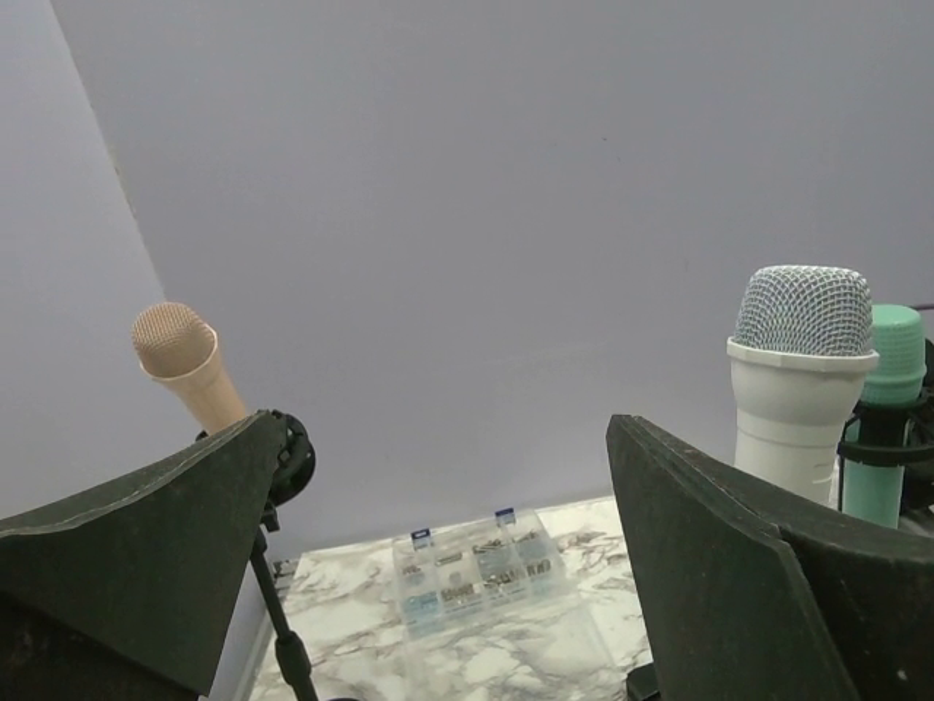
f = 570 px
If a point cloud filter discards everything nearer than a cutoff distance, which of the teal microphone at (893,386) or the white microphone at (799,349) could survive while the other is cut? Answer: the teal microphone
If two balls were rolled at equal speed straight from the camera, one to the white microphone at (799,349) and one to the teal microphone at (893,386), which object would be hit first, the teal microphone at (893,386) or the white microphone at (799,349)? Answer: the white microphone
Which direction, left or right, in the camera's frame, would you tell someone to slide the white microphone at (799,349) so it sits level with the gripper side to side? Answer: left
